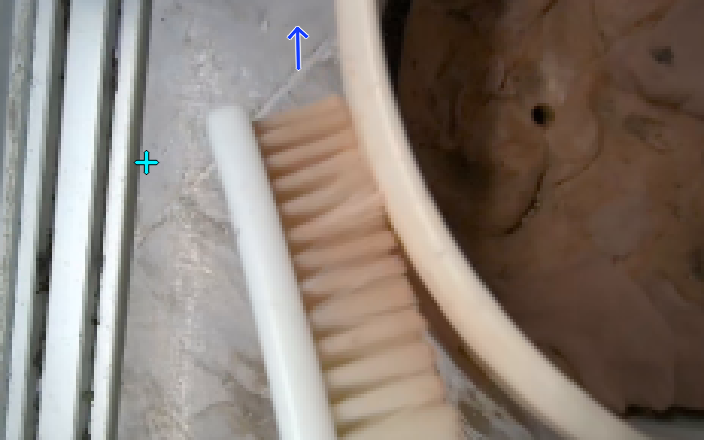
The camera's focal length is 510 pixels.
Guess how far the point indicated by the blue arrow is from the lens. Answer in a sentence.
In this image, the depth of the point indicated by the blue arrow is roughly 27.8cm.
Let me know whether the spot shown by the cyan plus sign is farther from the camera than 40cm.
No.
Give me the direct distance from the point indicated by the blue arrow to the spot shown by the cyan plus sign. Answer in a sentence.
The straight-line distance between the point indicated by the blue arrow and the spot shown by the cyan plus sign is 10.2cm.
